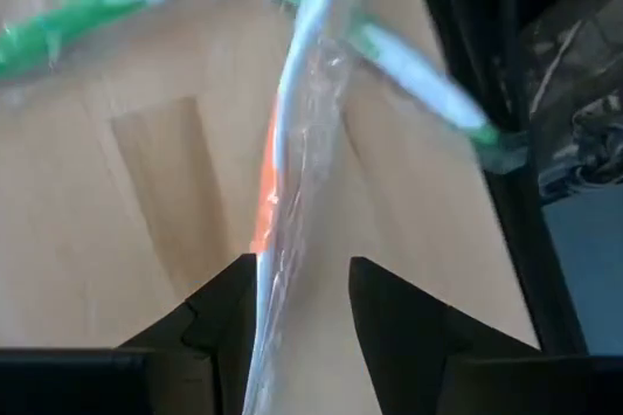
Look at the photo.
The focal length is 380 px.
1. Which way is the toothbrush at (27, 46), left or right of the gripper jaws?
Left.
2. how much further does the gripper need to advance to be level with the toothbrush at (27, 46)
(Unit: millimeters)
42 millimeters.
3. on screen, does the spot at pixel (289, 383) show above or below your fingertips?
Below.
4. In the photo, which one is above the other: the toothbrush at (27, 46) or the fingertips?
The toothbrush at (27, 46).
